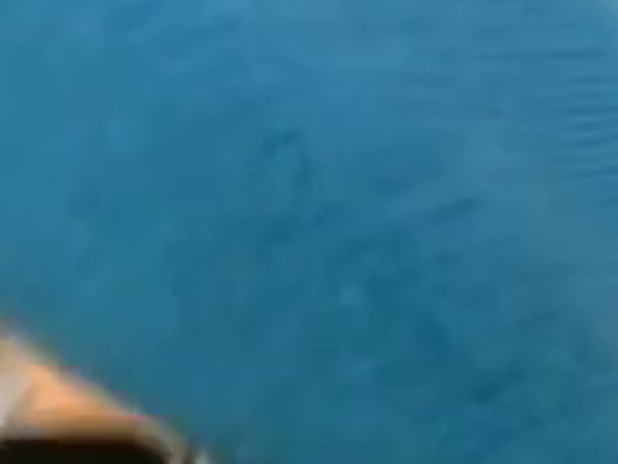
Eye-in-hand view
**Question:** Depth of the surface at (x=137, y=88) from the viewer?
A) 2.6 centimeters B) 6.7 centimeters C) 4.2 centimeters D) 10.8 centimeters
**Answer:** B

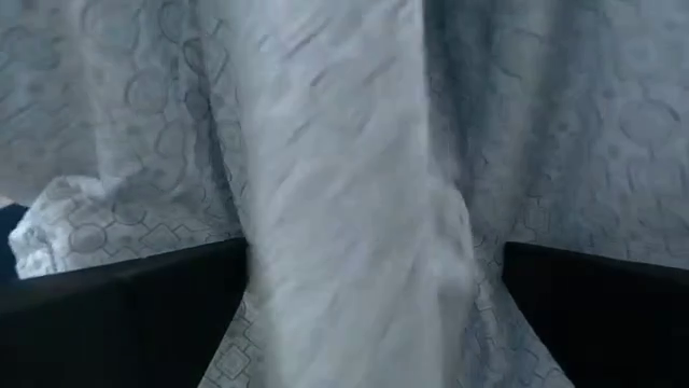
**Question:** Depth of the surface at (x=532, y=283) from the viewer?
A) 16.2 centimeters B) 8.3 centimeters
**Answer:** B

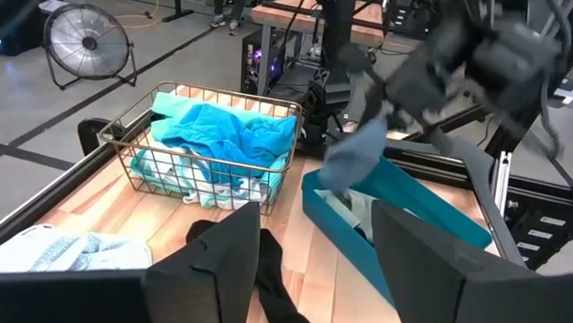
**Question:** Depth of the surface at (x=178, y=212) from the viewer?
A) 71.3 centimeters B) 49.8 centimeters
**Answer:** B

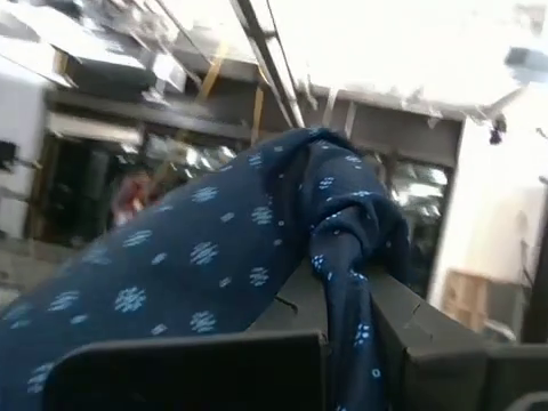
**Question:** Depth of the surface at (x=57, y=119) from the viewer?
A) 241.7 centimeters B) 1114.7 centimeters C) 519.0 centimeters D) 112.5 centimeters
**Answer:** C

